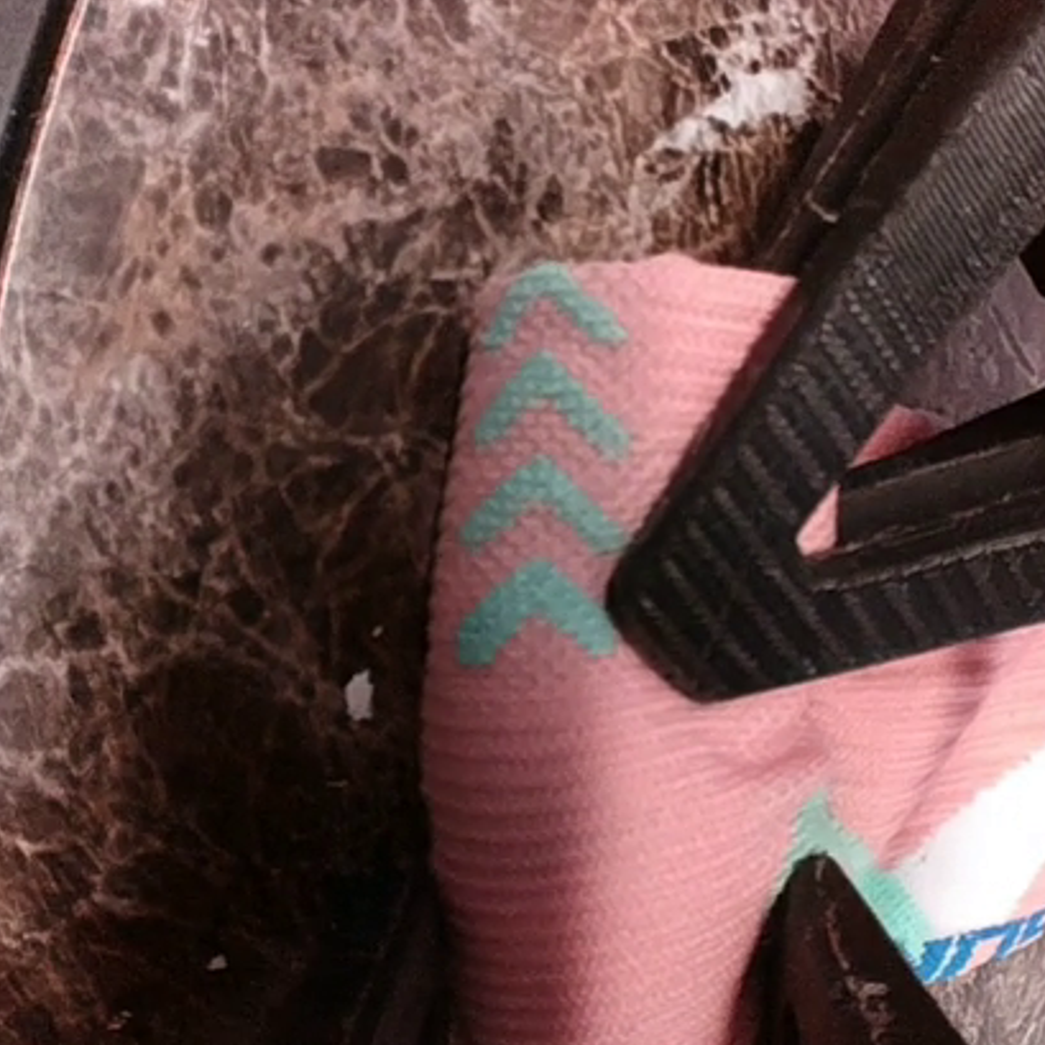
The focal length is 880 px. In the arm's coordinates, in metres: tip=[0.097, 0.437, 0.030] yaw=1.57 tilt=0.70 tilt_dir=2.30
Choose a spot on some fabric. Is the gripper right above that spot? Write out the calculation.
Fabric: pixel (622, 823)
Going straight down, the gripper lands at: (604, 896)
Offset right in the picture ≈ -0.003 m
Offset up in the picture ≈ 0.011 m
Picture right, in the arm's axes = (cos(yaw), sin(yaw)) = (cos(1.57), sin(1.57)) = (0.001, 1.000)
Picture up, in the arm's axes = (-sin(yaw), cos(yaw)) = (-1.000, 0.001)
Move = offset right × picture right + offset up × picture up = -0.003 × (0.001, 1.000) + 0.011 × (-1.000, 0.001) = (-0.011, -0.003) m
Target = tip + move = (0.097, 0.437) + (-0.011, -0.003) = (0.086, 0.434) m
Length of the move = √((-0.011)² + (-0.003)²) = 0.011 m
Lined up (within 0.02 m)? 0.011 < 0.02, so yes
